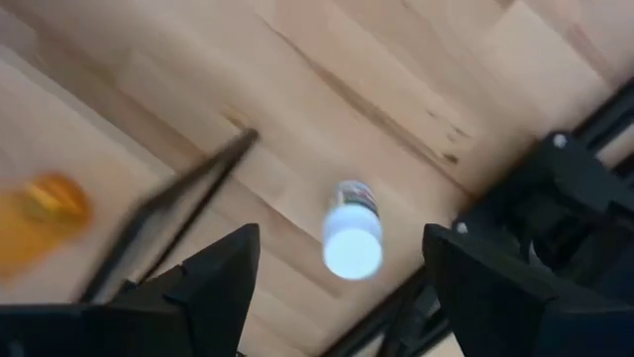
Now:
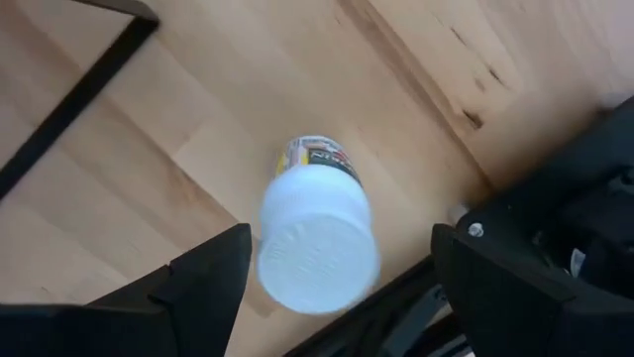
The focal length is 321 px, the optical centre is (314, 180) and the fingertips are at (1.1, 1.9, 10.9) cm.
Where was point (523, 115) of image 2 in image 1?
[484, 151]
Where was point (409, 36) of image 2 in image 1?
[400, 119]
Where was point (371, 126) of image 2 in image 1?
[385, 170]
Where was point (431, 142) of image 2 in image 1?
[425, 174]
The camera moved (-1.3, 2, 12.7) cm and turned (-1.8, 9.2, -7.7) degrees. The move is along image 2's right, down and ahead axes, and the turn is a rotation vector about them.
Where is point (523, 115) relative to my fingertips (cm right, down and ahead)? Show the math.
In image 1: (484, 151)
Lens distortion: small
Corrected for the turn = (484, 151) rotated by (1.8, -9.2, 7.7) degrees = (426, 161)
Parallax in x = 426 − 523 = -97 px
Pixels from centre = 426 − 314 = 112 px
Depth = (focal length × move right − pixels from centre × move ahead) / parallax = (321 × (-1.3) − 112 × 12.7) / (-97) = (-417.3 − 1422.4) / (-97) = -1839.7 / (-97) = 19.0 cm
Right of the camera = (x − centre x) × depth / focal length = (523 − 314) × 19.0 / 321 = 12.4 cm
Down from the camera = (y − centre y) × depth / focal length = (115 − 180) × 19.0 / 321 = -3.8 cm
Offset = (right, down, depth) − fingertips = (12.4, -3.8, 19.0) − (1.1, 1.9, 10.9) = (11.3, -5.7, 8.1) cm
Between the fingers? no
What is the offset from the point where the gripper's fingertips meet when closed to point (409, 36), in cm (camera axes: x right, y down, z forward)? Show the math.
In image 1: (400, 119)
Lens distortion: small
Corrected for the turn = (400, 119) rotated by (1.8, -9.2, 7.7) degrees = (355, 119)
Parallax in y = 119 − 36 = 83 px
Pixels from centre = 119 − 180 = -61 px
Depth = (focal length × move down − pixels from centre × move ahead) / parallax = (321 × 2 − (-61) × 12.7) / 83 = (642 − (-774.7)) / 83 = 1416.7 / 83 = 17.1 cm
Right of the camera = (x − centre x) × depth / focal length = (409 − 314) × 17.1 / 321 = 5.1 cm
Down from the camera = (y − centre y) × depth / focal length = (36 − 180) × 17.1 / 321 = -7.7 cm
Offset = (right, down, depth) − fingertips = (5.1, -7.7, 17.1) − (1.1, 1.9, 10.9) = (4.0, -9.6, 6.2) cm
Between the fingers? no
